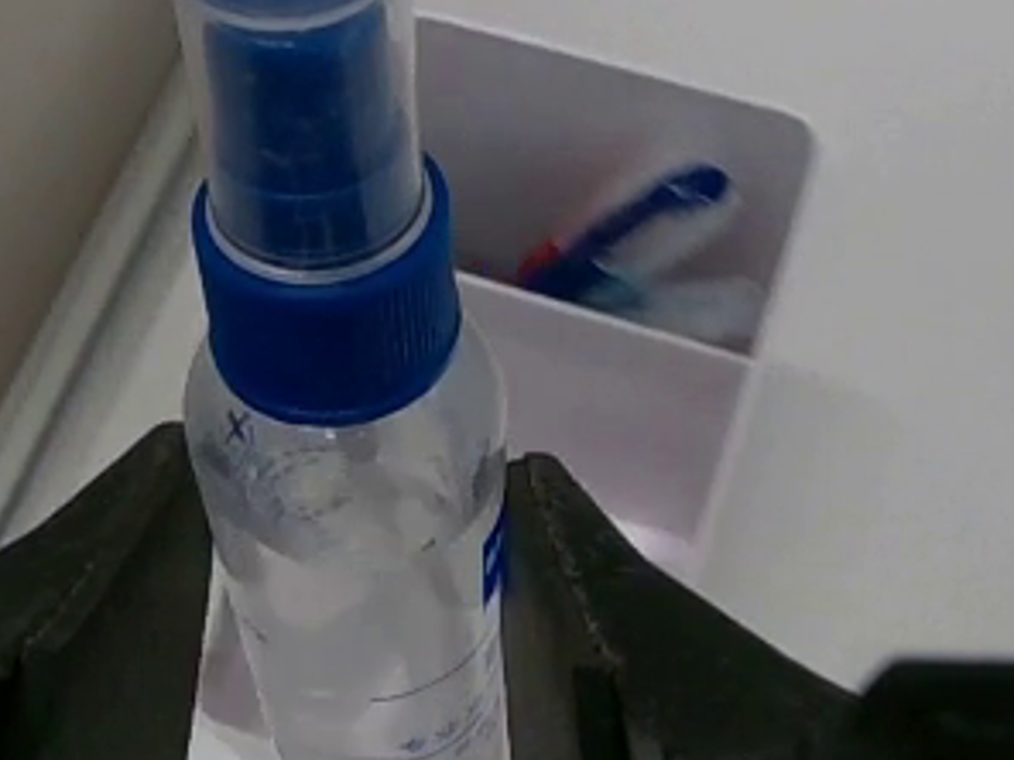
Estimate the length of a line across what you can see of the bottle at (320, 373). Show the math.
Physical size ≈ 2.9 cm
Endpoints: (188, 377), (496, 368)
Size in pixels = sqrt((496 - 188)^2 + (377 - 368)^2) = 308 px
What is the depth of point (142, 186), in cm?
45.3
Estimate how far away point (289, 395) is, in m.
0.115
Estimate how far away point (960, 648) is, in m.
0.356
